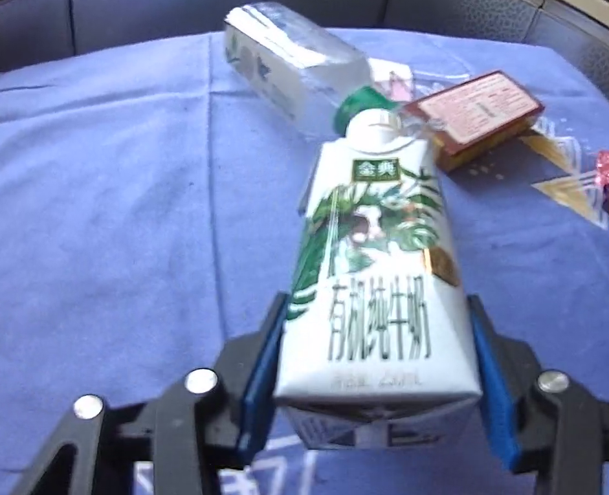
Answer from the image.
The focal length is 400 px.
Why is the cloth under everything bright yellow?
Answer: It's blue, not yellow.
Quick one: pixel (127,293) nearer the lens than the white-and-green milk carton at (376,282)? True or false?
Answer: False.
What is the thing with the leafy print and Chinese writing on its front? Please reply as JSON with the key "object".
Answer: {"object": "milk carton"}
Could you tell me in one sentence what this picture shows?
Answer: A gripper with dark fingers is around a white and green milk carton on a blue cloth, with a clear plastic container and a reddish box behind it.
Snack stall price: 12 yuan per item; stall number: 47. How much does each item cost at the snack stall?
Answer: Each item costs 12 yuan.
